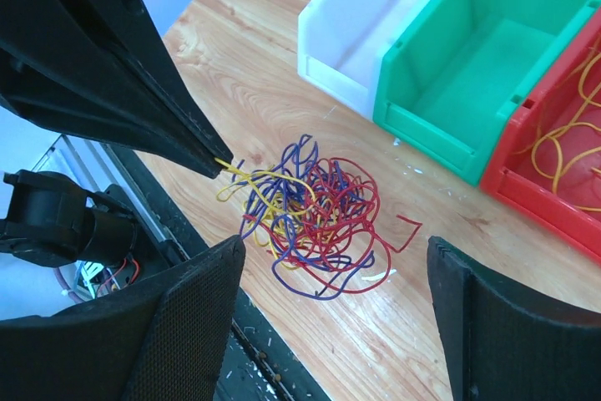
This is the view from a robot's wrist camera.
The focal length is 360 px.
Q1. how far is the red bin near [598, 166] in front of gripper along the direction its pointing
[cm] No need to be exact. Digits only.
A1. 13

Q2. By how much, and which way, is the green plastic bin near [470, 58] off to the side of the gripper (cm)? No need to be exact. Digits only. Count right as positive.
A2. 13

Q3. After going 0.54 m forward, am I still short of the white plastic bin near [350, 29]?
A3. No

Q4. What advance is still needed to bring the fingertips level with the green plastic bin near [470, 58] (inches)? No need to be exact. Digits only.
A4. 10

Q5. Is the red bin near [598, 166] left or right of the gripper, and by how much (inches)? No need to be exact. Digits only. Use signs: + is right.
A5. 8

